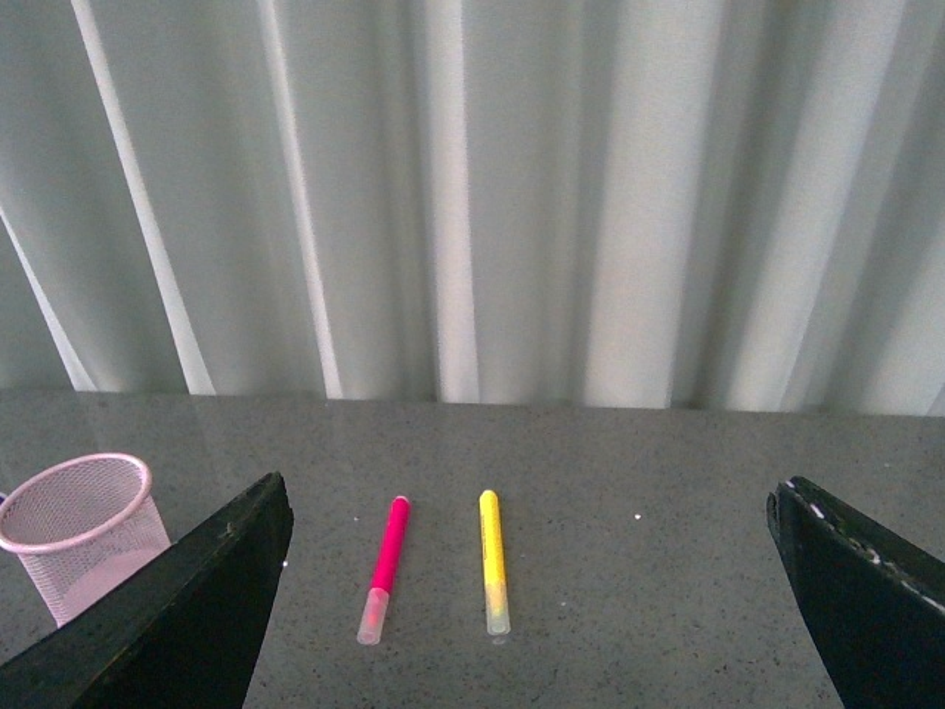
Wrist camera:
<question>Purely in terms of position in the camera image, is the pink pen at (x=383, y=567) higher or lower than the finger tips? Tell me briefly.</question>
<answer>The pink pen at (x=383, y=567) is lower in the camera image.</answer>
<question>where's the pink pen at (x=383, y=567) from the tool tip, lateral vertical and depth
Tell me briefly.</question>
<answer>77 millimeters left, 285 millimeters down and 228 millimeters forward.</answer>
